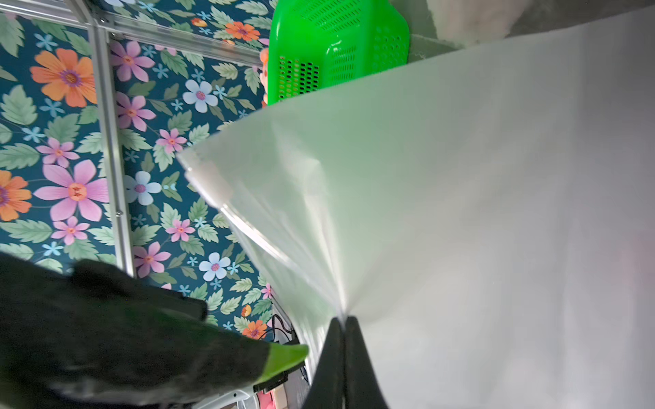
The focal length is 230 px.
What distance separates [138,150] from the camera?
2.057ft

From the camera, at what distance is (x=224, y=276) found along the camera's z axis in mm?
793

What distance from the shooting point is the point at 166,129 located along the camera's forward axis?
2.159 ft

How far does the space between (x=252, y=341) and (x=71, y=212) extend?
0.748 meters

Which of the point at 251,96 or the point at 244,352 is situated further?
the point at 251,96

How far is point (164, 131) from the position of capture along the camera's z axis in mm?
655

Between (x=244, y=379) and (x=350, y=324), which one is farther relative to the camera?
(x=244, y=379)

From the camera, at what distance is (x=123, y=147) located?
60.9cm

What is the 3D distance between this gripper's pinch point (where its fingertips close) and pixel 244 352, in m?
0.060

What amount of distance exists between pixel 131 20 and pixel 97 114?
0.229 meters

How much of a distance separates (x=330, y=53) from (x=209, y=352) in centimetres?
44.5

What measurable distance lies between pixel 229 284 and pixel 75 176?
486mm

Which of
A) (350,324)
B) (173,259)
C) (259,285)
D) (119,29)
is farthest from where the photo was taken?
(259,285)

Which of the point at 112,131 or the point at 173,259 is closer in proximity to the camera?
the point at 112,131

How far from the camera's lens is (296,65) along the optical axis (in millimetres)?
417

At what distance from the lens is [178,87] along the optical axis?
66.0 cm

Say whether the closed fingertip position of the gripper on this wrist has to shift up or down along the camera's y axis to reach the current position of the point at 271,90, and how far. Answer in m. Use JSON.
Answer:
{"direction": "up", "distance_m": 0.235}

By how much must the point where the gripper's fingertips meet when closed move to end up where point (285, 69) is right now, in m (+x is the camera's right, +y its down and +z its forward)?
(-0.095, -0.267, 0.316)

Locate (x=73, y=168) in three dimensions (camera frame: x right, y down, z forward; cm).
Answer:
(-64.0, -7.0, 55.4)

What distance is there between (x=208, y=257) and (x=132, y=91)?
486 mm

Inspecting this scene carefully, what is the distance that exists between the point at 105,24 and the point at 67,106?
0.659 feet

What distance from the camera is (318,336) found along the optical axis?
0.433 ft

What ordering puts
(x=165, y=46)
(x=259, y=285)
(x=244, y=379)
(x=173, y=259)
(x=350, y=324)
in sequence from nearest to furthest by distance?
(x=350, y=324) → (x=244, y=379) → (x=165, y=46) → (x=173, y=259) → (x=259, y=285)

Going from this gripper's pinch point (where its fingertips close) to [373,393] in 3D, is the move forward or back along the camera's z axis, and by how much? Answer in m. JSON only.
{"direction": "back", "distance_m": 0.039}

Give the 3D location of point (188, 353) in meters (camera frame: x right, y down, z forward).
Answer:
(-0.069, 0.067, 0.106)

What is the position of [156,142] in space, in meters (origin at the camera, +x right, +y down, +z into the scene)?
(-0.514, -0.149, 0.648)

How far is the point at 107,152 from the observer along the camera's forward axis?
1.875 ft
